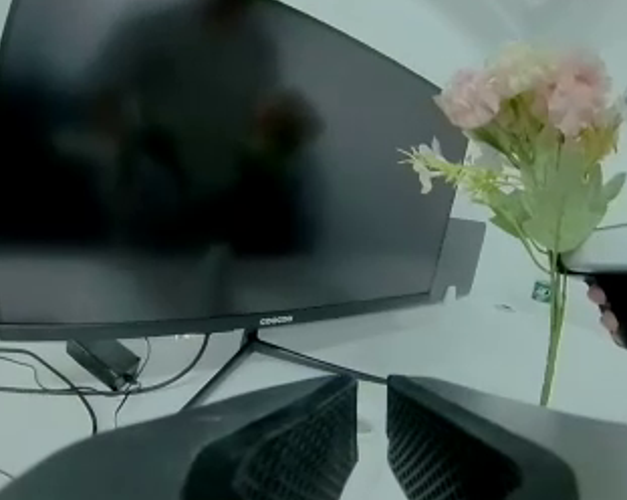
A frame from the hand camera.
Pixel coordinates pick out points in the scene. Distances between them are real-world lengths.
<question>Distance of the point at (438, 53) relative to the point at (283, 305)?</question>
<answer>739 mm.</answer>
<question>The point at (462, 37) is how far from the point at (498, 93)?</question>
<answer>794 mm.</answer>
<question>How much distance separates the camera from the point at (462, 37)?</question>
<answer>681 mm.</answer>
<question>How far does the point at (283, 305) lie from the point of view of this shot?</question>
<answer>391 mm.</answer>
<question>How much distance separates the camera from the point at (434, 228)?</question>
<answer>494 mm.</answer>
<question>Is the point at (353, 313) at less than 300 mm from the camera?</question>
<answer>No.</answer>
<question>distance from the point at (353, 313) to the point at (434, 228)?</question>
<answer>202 mm.</answer>
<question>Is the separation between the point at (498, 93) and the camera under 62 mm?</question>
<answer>No.</answer>
